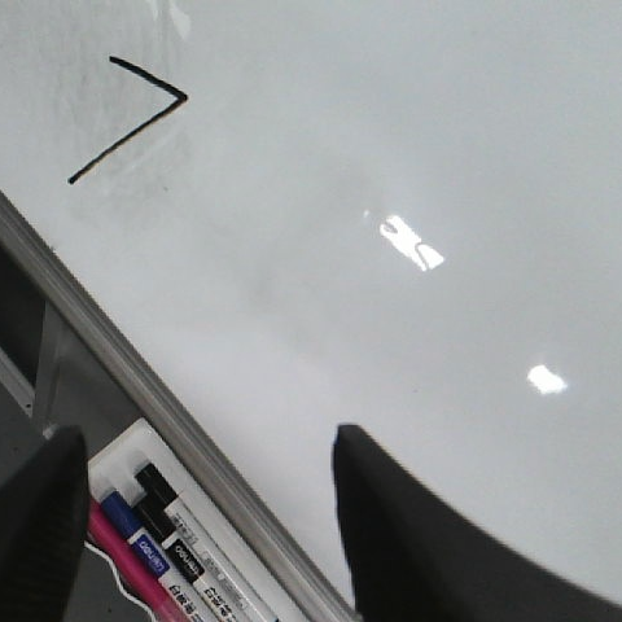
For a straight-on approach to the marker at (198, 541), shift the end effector 1.2 cm left and 23.7 cm down.
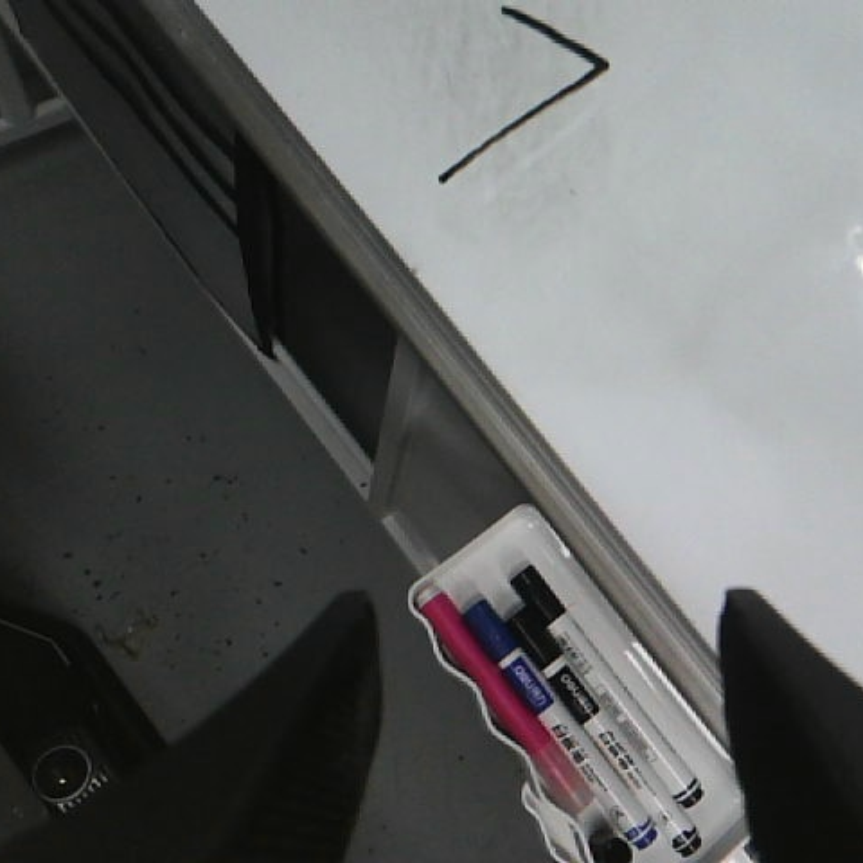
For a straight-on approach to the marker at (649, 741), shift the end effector 4.7 cm right and 24.0 cm down.
